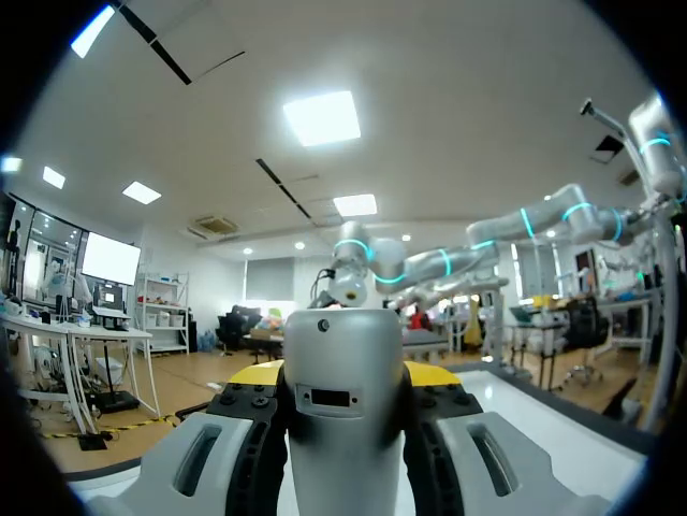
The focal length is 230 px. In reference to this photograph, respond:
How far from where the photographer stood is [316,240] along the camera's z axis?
466.0cm

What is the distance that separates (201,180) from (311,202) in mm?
1703

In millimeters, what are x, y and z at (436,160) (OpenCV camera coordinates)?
(1042, -1249, 2365)

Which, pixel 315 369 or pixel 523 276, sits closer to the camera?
pixel 315 369

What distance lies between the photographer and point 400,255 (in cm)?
65.4

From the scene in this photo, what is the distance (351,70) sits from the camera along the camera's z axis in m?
1.269

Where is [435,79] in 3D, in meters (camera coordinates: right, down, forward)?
(0.701, -1.513, 1.280)

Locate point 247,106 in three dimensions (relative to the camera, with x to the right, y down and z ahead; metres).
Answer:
(-0.897, -1.404, 1.506)

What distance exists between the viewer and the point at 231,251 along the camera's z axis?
194.73 inches

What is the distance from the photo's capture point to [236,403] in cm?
6.4

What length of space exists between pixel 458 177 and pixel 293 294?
417.8cm

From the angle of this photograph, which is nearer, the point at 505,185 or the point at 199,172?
the point at 199,172

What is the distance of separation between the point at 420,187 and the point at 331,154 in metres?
1.379

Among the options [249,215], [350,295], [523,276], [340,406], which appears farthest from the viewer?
[523,276]

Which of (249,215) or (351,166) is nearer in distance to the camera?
(351,166)

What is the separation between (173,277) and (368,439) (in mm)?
5323

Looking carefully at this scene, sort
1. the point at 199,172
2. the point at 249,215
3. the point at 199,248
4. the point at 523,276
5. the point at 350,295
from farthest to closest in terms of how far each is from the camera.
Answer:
the point at 199,248, the point at 523,276, the point at 249,215, the point at 199,172, the point at 350,295

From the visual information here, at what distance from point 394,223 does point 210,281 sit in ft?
14.662

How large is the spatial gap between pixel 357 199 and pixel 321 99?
6.196 ft

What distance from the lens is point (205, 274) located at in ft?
15.530

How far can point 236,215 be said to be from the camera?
11.676 ft

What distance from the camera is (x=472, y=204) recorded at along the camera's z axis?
10.911 ft

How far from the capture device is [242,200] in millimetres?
3089
